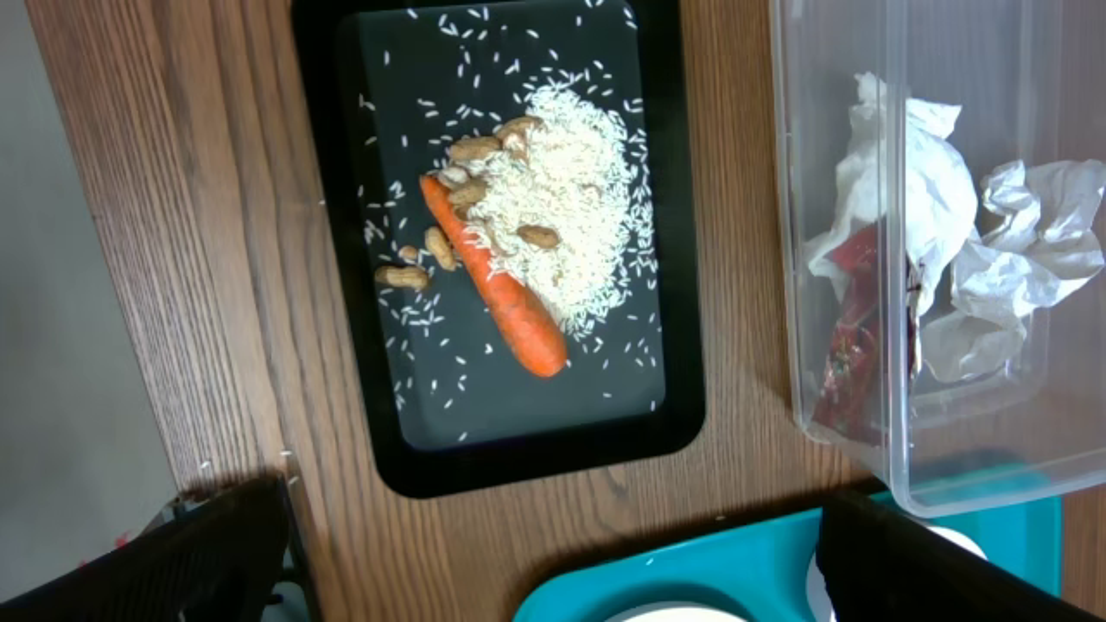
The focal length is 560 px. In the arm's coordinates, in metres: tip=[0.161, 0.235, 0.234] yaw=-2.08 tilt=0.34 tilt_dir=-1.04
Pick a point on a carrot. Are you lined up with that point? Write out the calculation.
Carrot: pixel (524, 320)
Where the gripper would land: (480, 304)
Error right in the picture ≈ 0.023 m
Error up in the picture ≈ -0.006 m
Picture right, in the arm's axes = (cos(yaw), sin(yaw)) = (cos(-2.08), sin(-2.08)) = (-0.487, -0.873)
Picture up, in the arm's axes = (-sin(yaw), cos(yaw)) = (0.873, -0.487)
Move = error right × picture right + error up × picture up = 0.023 × (-0.487, -0.873) + (-0.006) × (0.873, -0.487) = (-0.016, -0.017) m
Goal = tip + move = (0.161, 0.235) + (-0.016, -0.017) = (0.145, 0.218) m
Length of the move = √((-0.016)² + (-0.017)²) = 0.023 m
Lined up (within 0.02 m)? 0.023 ≥ 0.02, so no
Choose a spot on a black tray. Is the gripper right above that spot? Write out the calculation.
Black tray: pixel (527, 429)
Where the gripper would land: (480, 304)
Error right in the picture ≈ 0.028 m
Error up in the picture ≈ -0.079 m
Picture right, in the arm's axes = (cos(yaw), sin(yaw)) = (cos(-2.08), sin(-2.08)) = (-0.487, -0.873)
Picture up, in the arm's axes = (-sin(yaw), cos(yaw)) = (0.873, -0.487)
Move = error right × picture right + error up × picture up = 0.028 × (-0.487, -0.873) + (-0.079) × (0.873, -0.487) = (-0.083, 0.014) m
Goal = tip + move = (0.161, 0.235) + (-0.083, 0.014) = (0.078, 0.249) m
Length of the move = √((-0.083)² + 0.014²) = 0.084 m
Lined up (within 0.02 m)? 0.084 ≥ 0.02, so no
